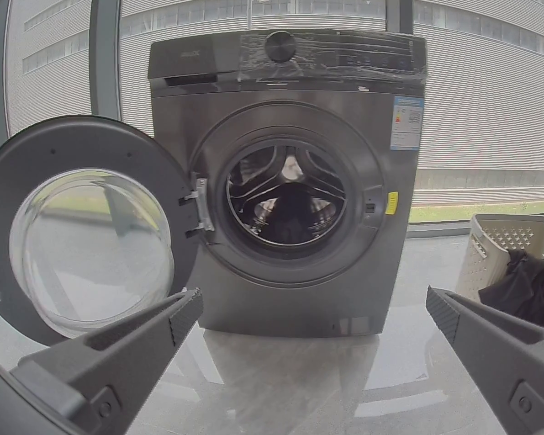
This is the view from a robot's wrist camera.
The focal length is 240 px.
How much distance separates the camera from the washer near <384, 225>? 51.8 cm
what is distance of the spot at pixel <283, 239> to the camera 60.5 cm
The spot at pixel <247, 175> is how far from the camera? 55.2 cm
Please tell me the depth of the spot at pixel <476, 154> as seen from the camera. 98.0 cm
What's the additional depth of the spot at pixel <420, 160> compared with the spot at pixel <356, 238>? 50.4 cm
